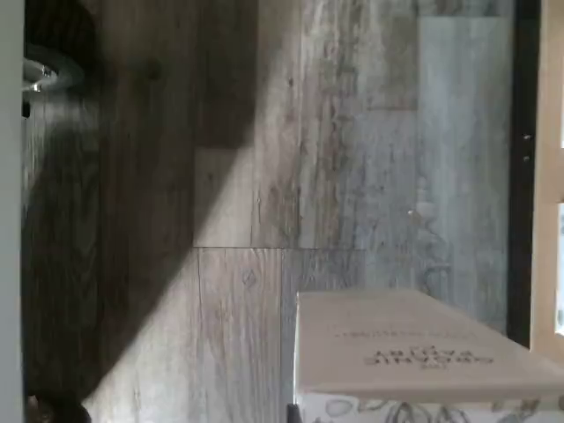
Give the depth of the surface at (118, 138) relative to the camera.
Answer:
57.2 cm
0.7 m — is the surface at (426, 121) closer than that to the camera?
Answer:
yes
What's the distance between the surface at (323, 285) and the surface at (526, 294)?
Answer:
20.0 cm
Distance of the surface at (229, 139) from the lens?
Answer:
56.9 cm
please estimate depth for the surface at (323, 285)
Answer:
56.6 cm
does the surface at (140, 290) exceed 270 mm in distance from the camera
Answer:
yes
